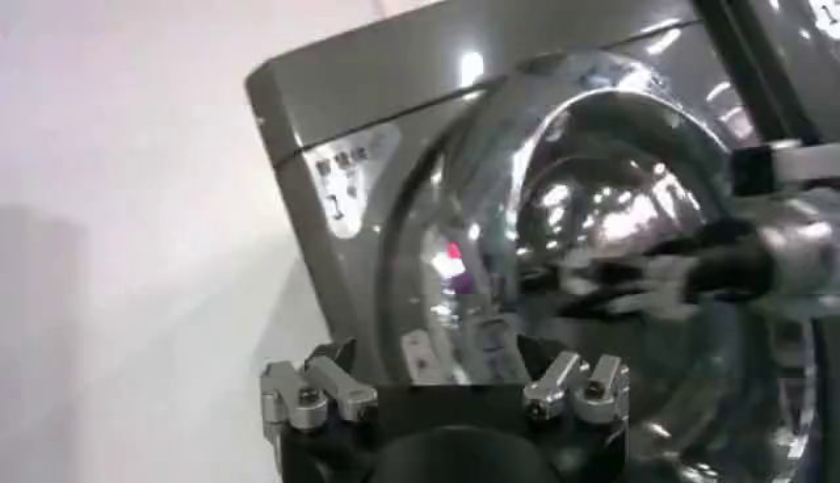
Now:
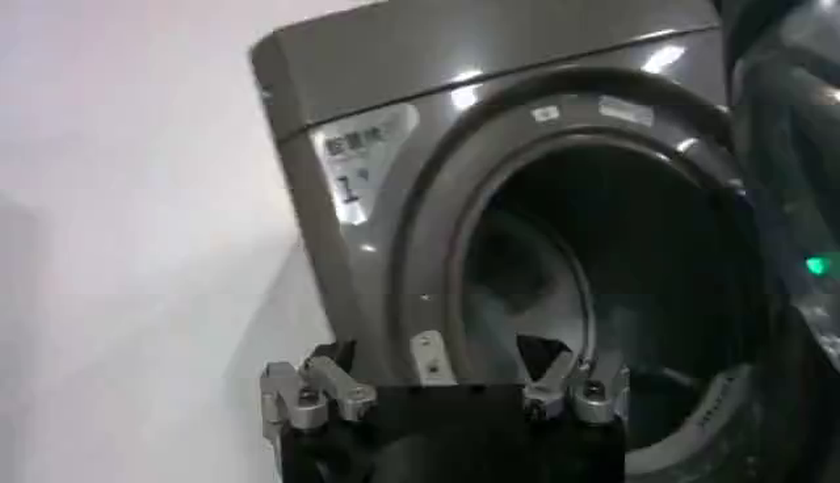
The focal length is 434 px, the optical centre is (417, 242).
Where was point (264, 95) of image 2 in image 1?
[259, 121]
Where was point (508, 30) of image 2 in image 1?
[485, 45]
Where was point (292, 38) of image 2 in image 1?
[285, 67]
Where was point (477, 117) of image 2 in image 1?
[455, 132]
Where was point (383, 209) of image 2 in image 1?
[370, 223]
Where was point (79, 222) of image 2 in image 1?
[105, 232]
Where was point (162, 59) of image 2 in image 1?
[171, 72]
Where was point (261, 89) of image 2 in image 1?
[257, 117]
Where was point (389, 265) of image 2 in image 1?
[378, 274]
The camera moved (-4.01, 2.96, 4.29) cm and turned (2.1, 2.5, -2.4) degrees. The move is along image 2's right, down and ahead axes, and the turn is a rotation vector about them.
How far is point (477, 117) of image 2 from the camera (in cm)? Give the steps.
Same point in image 1: (455, 132)
Lens distortion: small
Corrected for the turn = (455, 132) rotated by (-2.1, -2.5, 2.4) degrees = (440, 150)
Parallax in x = 440 - 477 = -37 px
Pixels from centre = 440 - 417 = 23 px
Depth = (focal length * move right - pixels from centre * move ahead) / parallax = (434 * (-4.01) - 23 * 4.29) / (-37) = (-1740.34 - 98.67) / (-37) = -1839.01 / (-37) = 49.7 cm
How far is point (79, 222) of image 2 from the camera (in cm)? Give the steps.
Same point in image 1: (105, 232)
Lens distortion: small
Corrected for the turn = (105, 232) rotated by (-2.1, -2.5, 2.4) degrees = (76, 234)
Parallax in y = 234 - 222 = 12 px
Pixels from centre = 234 - 242 = -8 px
Depth = (focal length * move down - pixels from centre * move ahead) / parallax = (434 * 2.96 - (-8) * 4.29) / 12 = (1284.64 - (-34.32)) / 12 = 1318.96 / 12 = 109.9 cm
